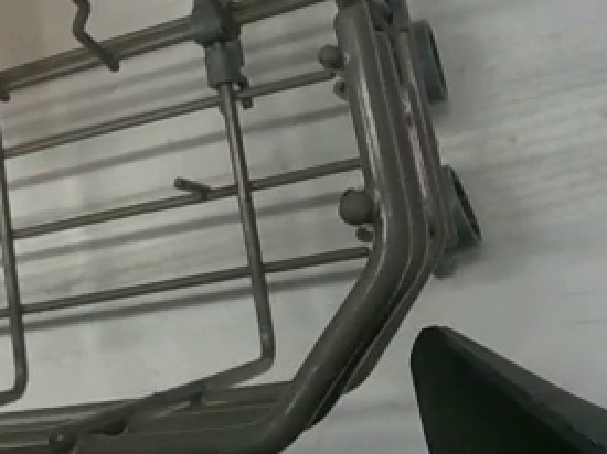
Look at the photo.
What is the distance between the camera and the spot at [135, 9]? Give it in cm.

30.1

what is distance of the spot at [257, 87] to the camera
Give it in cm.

27.9

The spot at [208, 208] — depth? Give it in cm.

29.9

